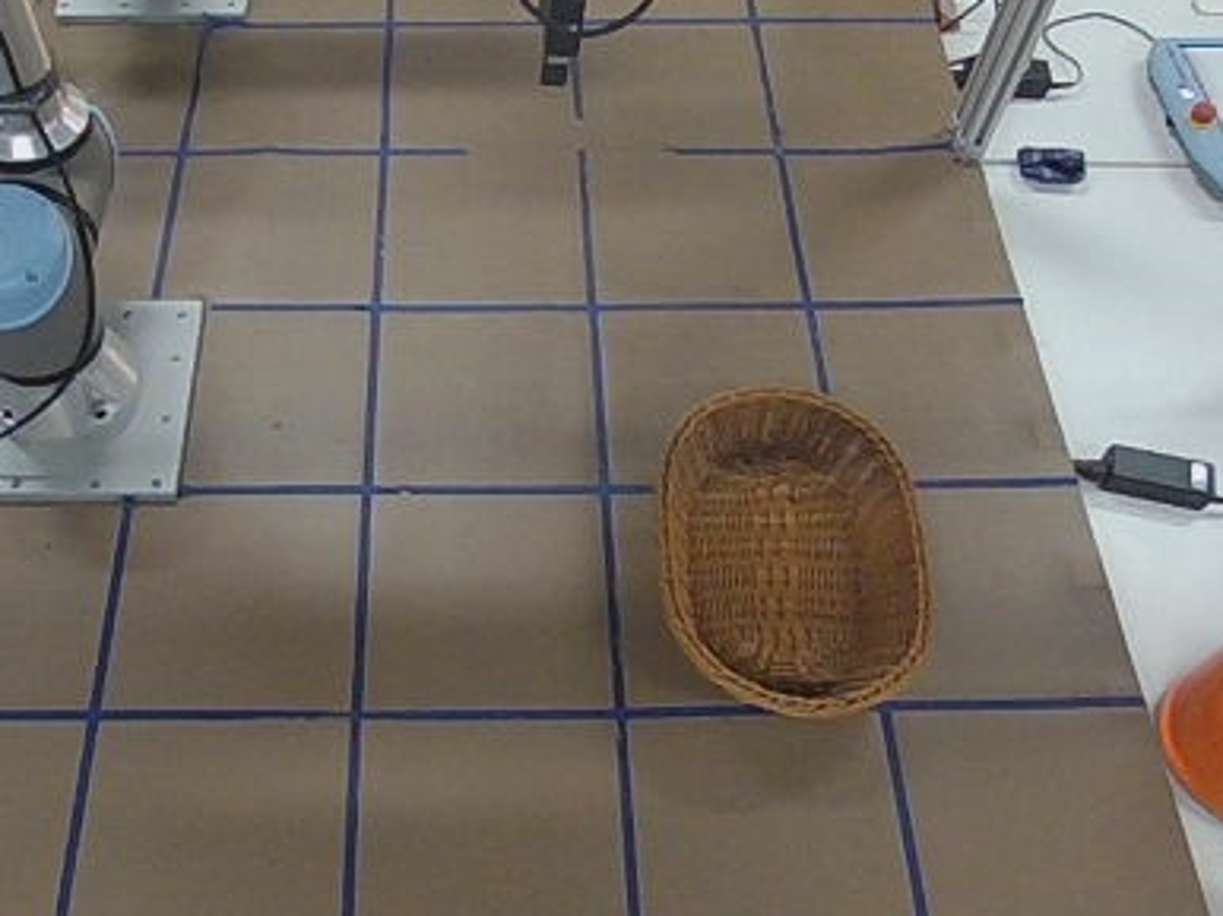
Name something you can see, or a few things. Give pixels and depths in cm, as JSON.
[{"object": "small blue device", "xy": [1043, 163], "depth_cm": 149.5}, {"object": "woven wicker basket", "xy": [793, 521], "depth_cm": 114.1}, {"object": "black power brick", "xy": [1120, 467], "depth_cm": 126.5}]
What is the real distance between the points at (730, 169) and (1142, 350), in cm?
52.6
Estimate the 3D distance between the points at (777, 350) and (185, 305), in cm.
65.6
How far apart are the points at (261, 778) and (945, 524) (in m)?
0.707
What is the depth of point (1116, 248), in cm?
144.4
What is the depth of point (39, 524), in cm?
116.4
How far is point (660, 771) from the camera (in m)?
1.035
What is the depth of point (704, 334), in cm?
127.9
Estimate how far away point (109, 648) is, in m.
1.097
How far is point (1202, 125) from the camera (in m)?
1.492
